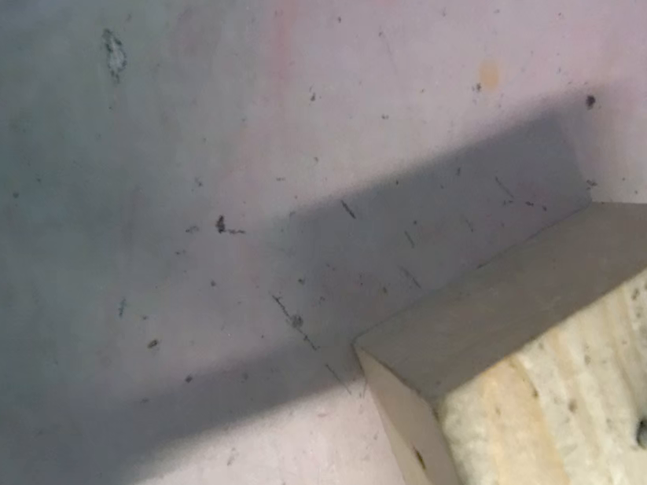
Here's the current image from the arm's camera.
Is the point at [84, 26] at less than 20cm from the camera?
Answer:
Yes
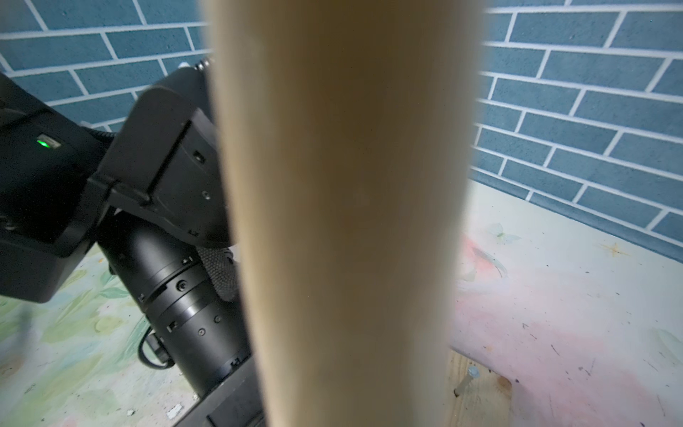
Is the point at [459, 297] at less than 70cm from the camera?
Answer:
Yes
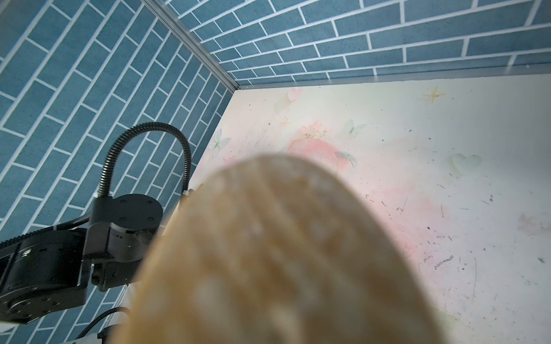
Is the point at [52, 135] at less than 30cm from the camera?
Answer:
No
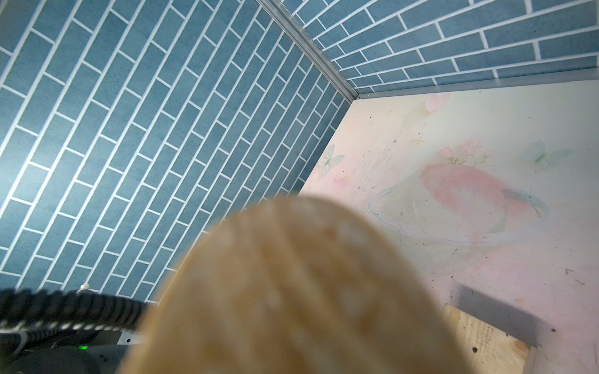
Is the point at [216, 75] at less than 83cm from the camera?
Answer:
Yes
